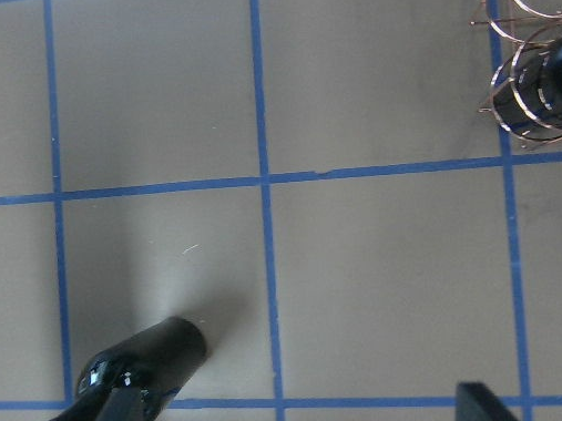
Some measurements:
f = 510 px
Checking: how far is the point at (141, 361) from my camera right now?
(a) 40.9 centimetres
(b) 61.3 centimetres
a
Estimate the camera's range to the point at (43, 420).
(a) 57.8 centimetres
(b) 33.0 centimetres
a
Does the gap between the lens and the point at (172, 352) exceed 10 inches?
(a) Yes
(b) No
a
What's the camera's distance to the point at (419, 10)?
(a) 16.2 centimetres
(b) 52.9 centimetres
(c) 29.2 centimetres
b
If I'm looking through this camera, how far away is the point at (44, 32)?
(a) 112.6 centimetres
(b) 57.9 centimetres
b
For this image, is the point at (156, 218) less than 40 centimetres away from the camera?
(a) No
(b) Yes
a
